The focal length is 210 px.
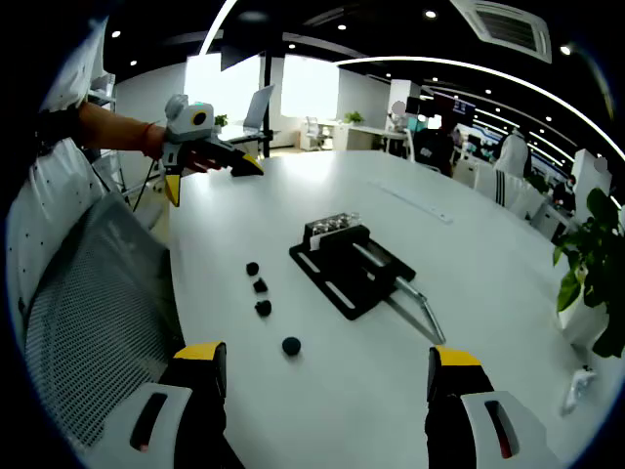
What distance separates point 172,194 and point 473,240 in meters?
0.606

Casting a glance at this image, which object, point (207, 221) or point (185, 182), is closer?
point (207, 221)

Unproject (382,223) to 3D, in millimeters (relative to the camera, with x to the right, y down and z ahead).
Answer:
(126, -58, 424)

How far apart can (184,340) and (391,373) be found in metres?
0.231

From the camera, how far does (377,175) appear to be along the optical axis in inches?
28.00

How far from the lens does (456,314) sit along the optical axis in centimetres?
24.1

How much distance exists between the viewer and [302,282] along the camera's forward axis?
0.274 meters

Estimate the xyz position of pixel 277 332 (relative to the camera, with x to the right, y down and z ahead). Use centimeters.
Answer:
(-4.9, 9.0, 21.1)

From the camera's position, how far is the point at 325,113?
448.4 centimetres

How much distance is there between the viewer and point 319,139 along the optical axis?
417.9 cm

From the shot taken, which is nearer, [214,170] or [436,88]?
[214,170]

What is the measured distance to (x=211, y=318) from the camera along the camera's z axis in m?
0.213

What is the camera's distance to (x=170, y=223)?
369 mm

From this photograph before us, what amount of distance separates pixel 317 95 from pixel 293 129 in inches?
44.43

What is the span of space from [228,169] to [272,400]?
2.467 feet

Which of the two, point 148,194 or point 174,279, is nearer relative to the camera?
point 174,279

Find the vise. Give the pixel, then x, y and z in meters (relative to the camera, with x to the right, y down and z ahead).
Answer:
(351,262), at (0.039, 0.016, 0.286)

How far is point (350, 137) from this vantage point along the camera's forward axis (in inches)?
142.81
